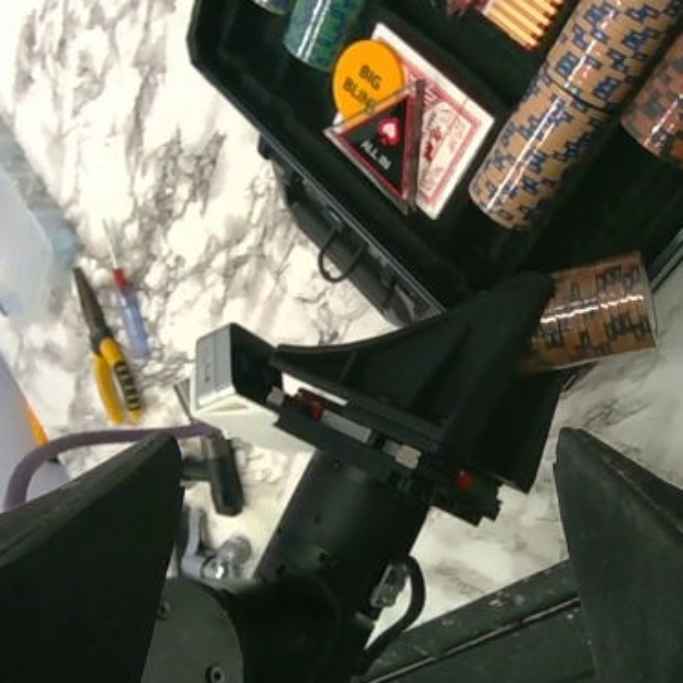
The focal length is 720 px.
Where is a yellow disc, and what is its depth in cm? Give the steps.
Pixel: (367, 75)
Endpoints: (347, 49), (379, 102)
Apparent size = sqrt((379 - 347)^2 + (102 - 49)^2) = 62 px
Physical size: about 3.5 cm
Depth = focal length * physical size / apparent size = 720 * 3.5 / 62 = 40.6 cm
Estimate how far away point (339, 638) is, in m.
0.283
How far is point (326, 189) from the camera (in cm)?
40.8
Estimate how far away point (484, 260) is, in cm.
39.7
